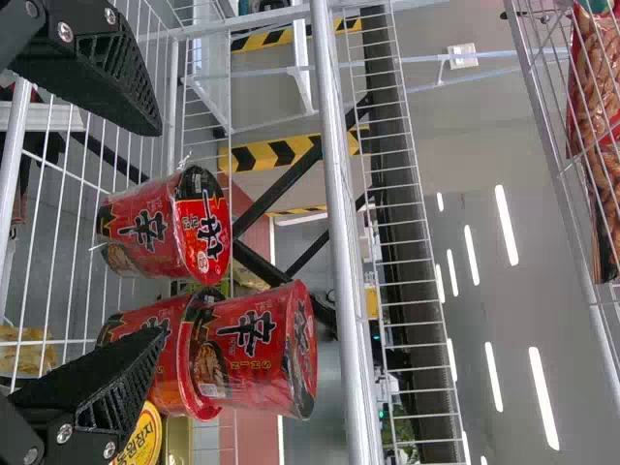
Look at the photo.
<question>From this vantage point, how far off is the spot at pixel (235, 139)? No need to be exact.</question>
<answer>1.8 metres</answer>
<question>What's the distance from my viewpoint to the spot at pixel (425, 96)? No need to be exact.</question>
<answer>1.7 metres</answer>
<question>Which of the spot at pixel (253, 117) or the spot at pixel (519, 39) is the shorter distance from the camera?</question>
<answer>the spot at pixel (519, 39)</answer>
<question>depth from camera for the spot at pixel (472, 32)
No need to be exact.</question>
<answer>1.8 metres</answer>
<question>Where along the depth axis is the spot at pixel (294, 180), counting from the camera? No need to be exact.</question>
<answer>0.7 metres</answer>
